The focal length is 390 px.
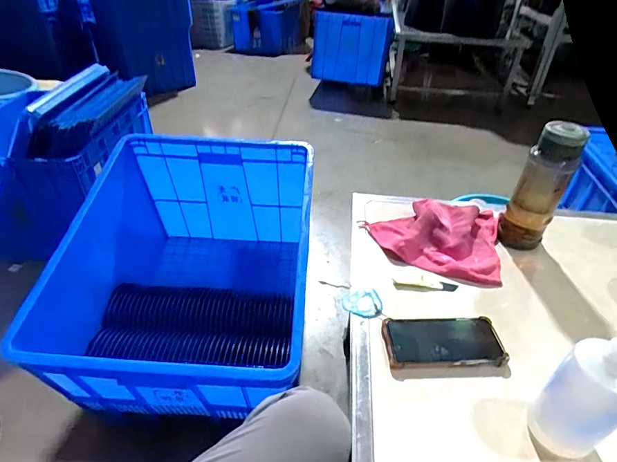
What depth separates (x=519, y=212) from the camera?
2.324 feet

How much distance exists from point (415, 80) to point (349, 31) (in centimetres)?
62.9

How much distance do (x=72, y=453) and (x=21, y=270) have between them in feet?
2.401

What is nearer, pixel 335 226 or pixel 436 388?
pixel 436 388

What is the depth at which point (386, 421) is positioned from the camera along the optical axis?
0.473m

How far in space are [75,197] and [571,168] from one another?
4.183ft

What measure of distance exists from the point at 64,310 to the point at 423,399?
2.573 feet

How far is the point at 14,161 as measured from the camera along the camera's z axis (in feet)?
3.650

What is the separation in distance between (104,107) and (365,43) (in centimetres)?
172.6

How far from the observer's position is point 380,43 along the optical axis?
7.844 feet

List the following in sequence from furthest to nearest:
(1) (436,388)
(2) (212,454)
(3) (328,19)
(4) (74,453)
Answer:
(3) (328,19) > (4) (74,453) > (1) (436,388) > (2) (212,454)

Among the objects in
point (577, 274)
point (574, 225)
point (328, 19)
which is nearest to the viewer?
point (577, 274)

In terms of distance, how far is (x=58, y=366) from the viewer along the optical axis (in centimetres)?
63.6

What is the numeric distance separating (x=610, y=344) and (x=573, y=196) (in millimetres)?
1098

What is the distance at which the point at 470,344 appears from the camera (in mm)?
550

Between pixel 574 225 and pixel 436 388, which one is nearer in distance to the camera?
pixel 436 388

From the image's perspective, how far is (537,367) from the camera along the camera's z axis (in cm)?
53.8

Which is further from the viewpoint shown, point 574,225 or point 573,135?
point 574,225

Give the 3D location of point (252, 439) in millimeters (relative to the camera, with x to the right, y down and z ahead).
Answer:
(-62, 231, 434)

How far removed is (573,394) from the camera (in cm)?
40.2

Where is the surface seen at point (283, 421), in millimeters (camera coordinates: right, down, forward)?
(-28, 214, 440)

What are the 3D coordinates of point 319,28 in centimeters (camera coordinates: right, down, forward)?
(6.2, -110.6, 213.3)

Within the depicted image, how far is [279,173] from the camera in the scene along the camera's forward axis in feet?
3.411
